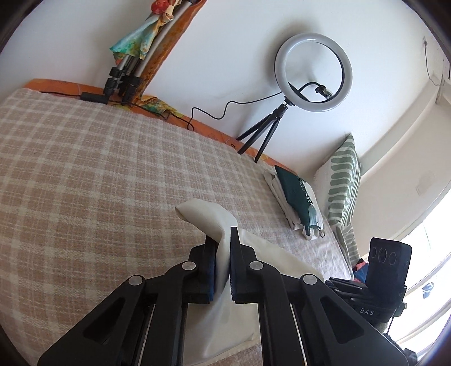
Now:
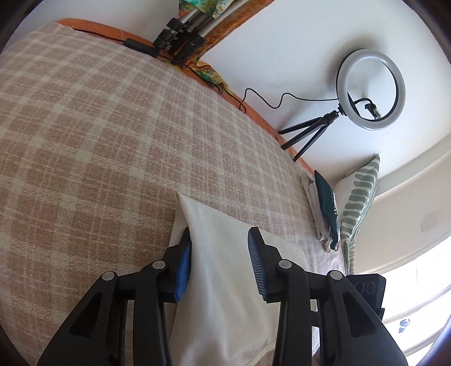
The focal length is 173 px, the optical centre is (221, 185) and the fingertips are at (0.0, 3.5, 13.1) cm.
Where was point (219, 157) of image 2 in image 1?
[161, 173]
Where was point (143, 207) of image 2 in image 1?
[99, 216]
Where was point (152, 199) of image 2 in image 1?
[105, 210]
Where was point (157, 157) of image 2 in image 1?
[108, 182]
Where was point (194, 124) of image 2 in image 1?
[138, 152]
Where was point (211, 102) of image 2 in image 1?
[156, 129]
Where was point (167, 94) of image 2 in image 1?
[115, 133]
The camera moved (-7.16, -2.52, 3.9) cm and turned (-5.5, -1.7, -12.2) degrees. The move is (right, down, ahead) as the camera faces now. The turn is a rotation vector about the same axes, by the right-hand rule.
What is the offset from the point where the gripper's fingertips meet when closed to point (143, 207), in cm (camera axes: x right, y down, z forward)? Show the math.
Match in image 1: (99, 216)
Lens distortion: too large to triangulate
Depth ≈ 11.4 cm
Right of the camera ≈ -5.6 cm
Down from the camera ≈ 1.6 cm
From the fingertips = (right, down, depth) - fingertips = (-5.6, 1.6, 11.4) - (0.0, 3.5, 13.1) = (-5.6, -1.9, -1.7) cm
Between the fingers? no
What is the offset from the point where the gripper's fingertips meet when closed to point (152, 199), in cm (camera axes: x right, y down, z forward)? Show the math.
Match in image 1: (105, 210)
Lens distortion: too large to triangulate
Depth ≈ 12.2 cm
Right of the camera ≈ -5.2 cm
Down from the camera ≈ 1.0 cm
From the fingertips = (right, down, depth) - fingertips = (-5.2, 1.0, 12.2) - (0.0, 3.5, 13.1) = (-5.2, -2.5, -0.9) cm
Between the fingers? no
